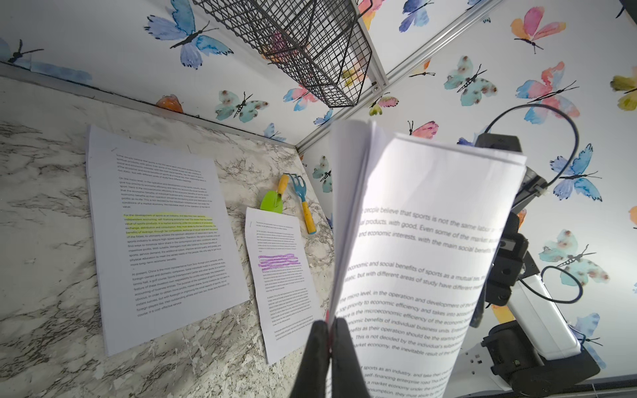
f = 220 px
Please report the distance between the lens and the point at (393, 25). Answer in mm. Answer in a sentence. The range from the camera to the point at (393, 25) is 574 millimeters.
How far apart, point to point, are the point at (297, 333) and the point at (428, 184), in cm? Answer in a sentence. The segment joining the point at (297, 333) and the point at (428, 184) has a length of 48.7 centimeters.
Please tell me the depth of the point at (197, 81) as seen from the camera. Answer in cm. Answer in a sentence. From the viewpoint of this photo, the point at (197, 81) is 46.8 centimeters away.
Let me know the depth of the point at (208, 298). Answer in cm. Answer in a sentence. Relative to the camera, the point at (208, 298) sits at a depth of 37.2 centimeters.
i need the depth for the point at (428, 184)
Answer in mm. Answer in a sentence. Relative to the camera, the point at (428, 184) sits at a depth of 117 millimeters.
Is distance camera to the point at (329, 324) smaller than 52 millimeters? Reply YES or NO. NO
